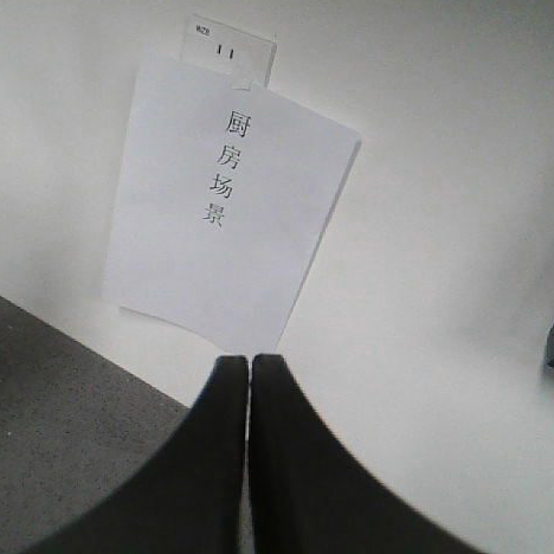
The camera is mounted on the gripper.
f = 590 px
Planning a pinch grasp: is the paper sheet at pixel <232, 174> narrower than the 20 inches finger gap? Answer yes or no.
yes
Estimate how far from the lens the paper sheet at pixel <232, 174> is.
Somewhere near 571 millimeters.
